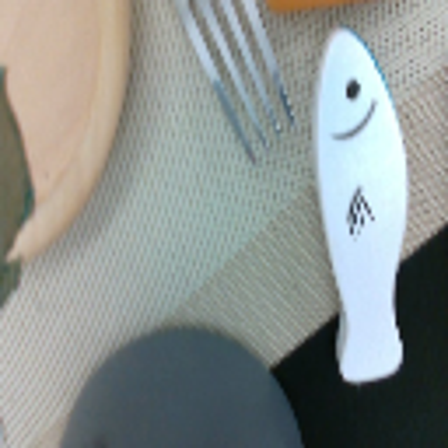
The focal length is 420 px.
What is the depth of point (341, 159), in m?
0.157
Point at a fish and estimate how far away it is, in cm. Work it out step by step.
Location: (358, 141)
Edges: (320, 209), (407, 200)
Apparent size = √((407 - 320)² + (209 - 200)²) = 87 px
Real size ≈ 3.3 cm
Depth = focal length · real size / apparent size = 420 · 3.3 / 87 = 15.9 cm
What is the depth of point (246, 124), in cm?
16.1
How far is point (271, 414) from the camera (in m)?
0.184
